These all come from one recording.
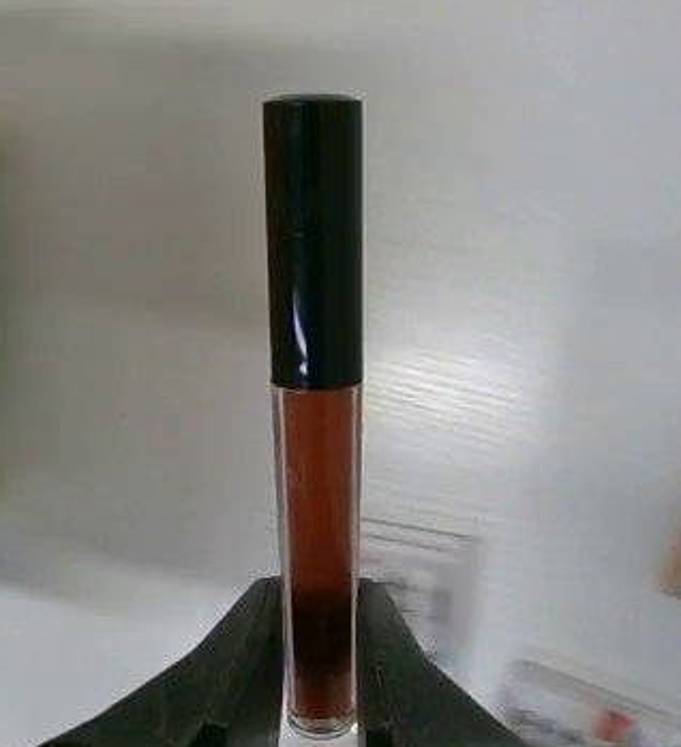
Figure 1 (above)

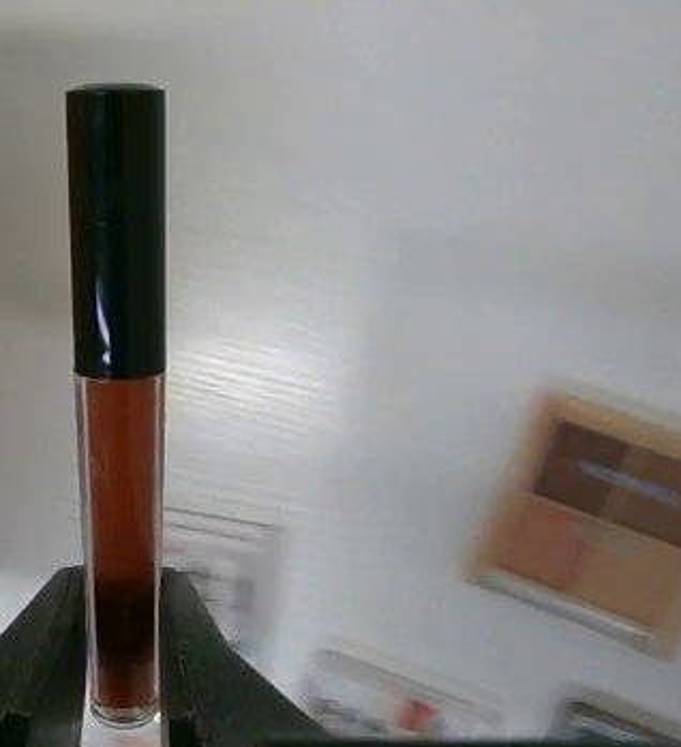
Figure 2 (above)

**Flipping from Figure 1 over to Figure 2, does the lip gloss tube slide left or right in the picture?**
Left

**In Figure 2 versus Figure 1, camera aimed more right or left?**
Right

